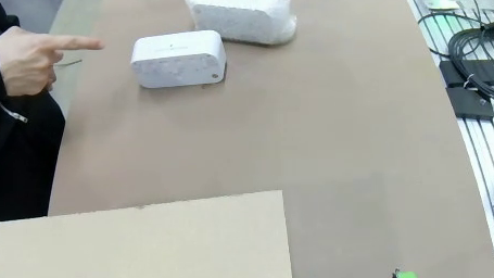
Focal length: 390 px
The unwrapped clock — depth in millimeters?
531
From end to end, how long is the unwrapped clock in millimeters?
139
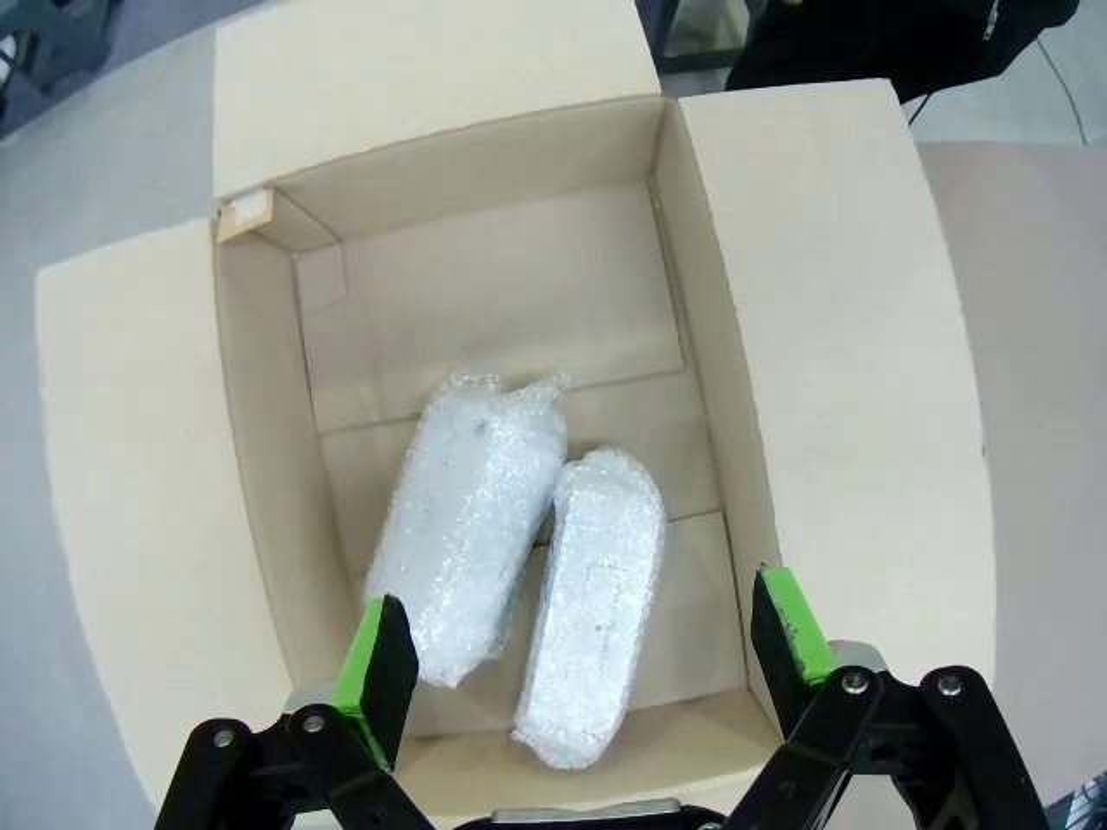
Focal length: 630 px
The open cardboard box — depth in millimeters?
383
